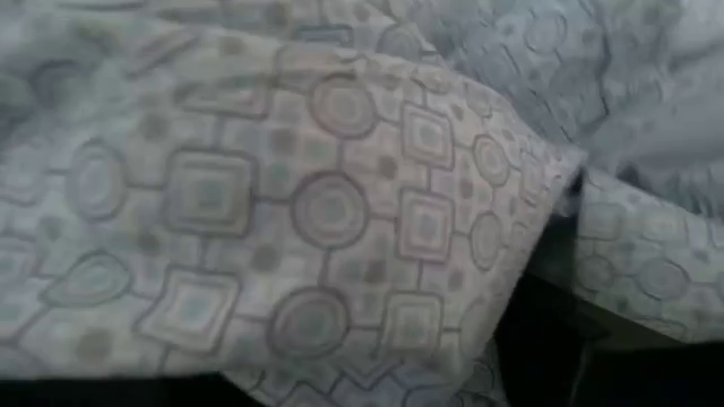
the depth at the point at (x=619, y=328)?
0.064 m

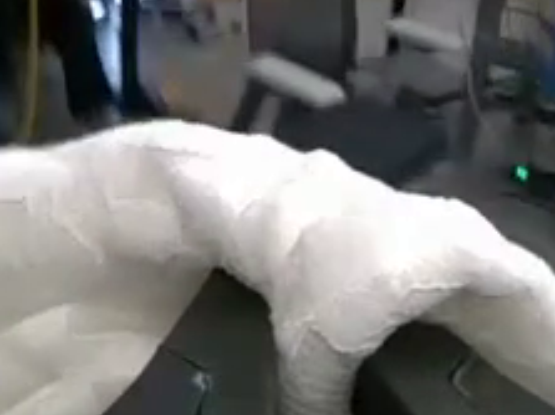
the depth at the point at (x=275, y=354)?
0.078 m

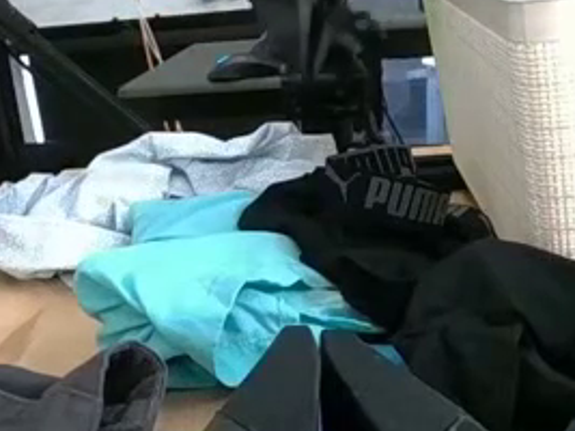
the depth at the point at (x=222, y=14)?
3.495 m

